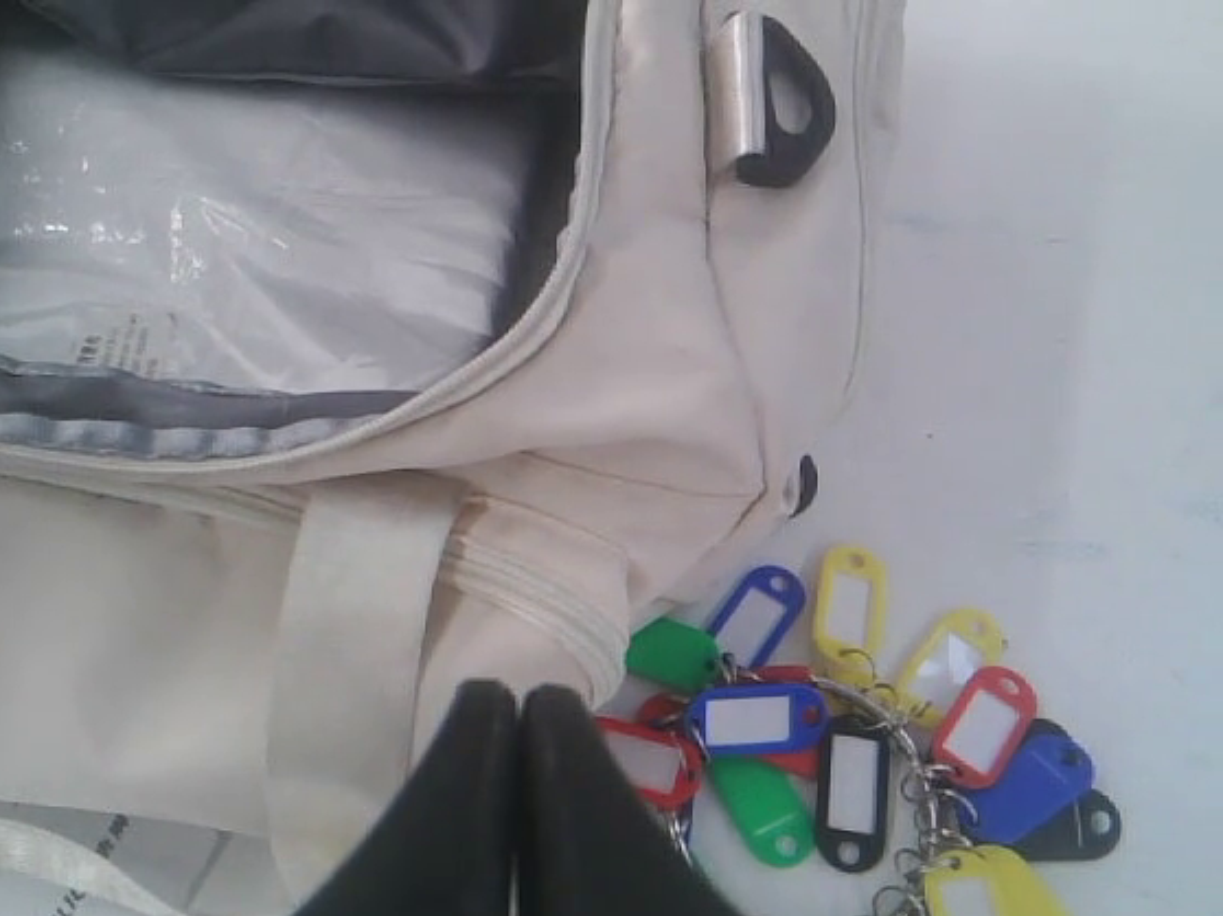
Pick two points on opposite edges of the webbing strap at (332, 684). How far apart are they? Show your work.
Physical size ≈ 3.7 cm
Endpoints: (271, 672), (415, 700)
Apparent size = √((415 - 271)² + (700 - 672)²) = 147 px
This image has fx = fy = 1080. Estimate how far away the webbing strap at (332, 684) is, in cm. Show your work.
Distance from the camera = focal length · physical size / apparent size = 1080 · 3.7 / 147 = 27.2 cm
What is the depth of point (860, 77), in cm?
29.8
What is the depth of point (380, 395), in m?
0.267
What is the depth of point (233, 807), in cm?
30.1
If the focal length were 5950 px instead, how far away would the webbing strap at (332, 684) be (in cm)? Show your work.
Distance from the camera = focal length · physical size / apparent size = 5950 · 3.7 / 147 = 149.8 cm
